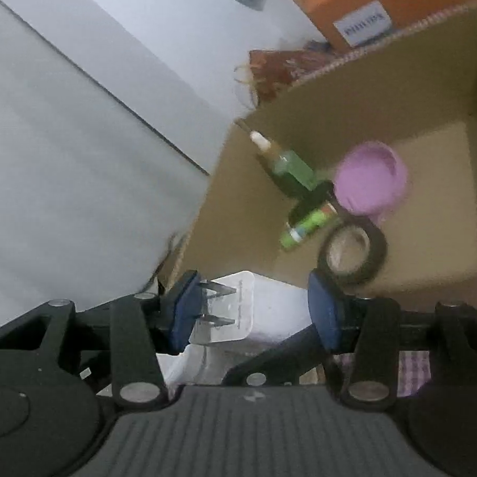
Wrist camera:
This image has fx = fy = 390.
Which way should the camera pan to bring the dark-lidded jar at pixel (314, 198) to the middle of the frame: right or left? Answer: Right.
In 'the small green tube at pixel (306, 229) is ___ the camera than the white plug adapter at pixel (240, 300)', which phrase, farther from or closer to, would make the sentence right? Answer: Farther from.
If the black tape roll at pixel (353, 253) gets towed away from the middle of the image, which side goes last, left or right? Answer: Left.
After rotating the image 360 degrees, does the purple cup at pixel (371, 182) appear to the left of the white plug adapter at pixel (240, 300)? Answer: No.
